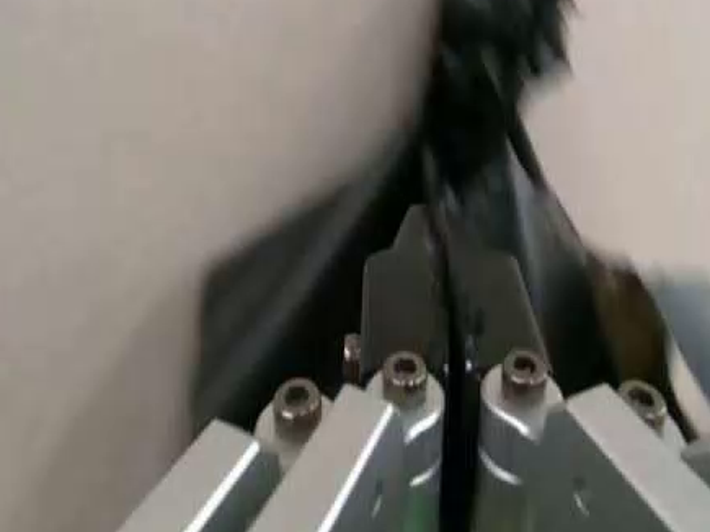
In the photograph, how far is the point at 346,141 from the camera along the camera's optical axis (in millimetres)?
266

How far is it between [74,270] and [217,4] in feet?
0.349

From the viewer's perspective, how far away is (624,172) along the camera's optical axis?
366mm

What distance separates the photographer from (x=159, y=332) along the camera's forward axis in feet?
0.871

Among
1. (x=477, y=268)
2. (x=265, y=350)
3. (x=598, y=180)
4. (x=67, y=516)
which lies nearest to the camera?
(x=477, y=268)

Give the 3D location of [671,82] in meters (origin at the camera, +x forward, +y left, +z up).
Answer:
(0.351, -0.221, 0.096)

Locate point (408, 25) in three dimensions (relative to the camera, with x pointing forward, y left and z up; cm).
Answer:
(25.6, -2.7, 8.9)

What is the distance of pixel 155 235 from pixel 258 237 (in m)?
0.046

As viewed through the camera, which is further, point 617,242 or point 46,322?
point 617,242

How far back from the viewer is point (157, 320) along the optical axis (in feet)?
0.862

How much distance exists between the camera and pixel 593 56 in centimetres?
31.3

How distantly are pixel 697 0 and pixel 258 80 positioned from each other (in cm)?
29.5

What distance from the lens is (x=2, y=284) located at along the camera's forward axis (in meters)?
0.226

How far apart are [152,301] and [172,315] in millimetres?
12

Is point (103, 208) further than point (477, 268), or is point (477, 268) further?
point (103, 208)

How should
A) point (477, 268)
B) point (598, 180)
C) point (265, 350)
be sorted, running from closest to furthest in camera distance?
point (477, 268) < point (265, 350) < point (598, 180)

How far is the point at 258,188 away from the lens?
25.6 centimetres

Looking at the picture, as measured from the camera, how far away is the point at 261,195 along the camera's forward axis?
258mm

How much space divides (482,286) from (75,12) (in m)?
0.174

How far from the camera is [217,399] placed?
0.215m

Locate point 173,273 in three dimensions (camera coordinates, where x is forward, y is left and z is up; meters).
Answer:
(0.256, 0.085, -0.002)

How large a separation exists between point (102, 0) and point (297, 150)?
94mm

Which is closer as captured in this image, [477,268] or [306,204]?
[477,268]
